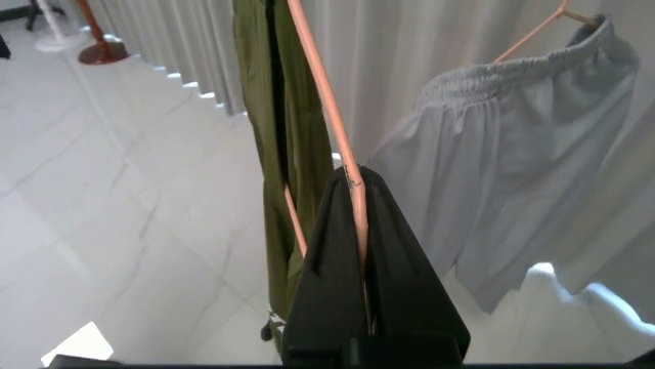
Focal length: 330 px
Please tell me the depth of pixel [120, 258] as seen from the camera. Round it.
133 centimetres.
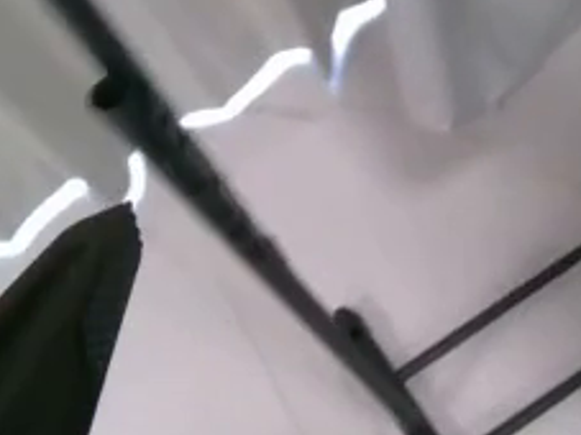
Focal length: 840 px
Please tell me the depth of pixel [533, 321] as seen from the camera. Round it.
110 centimetres.
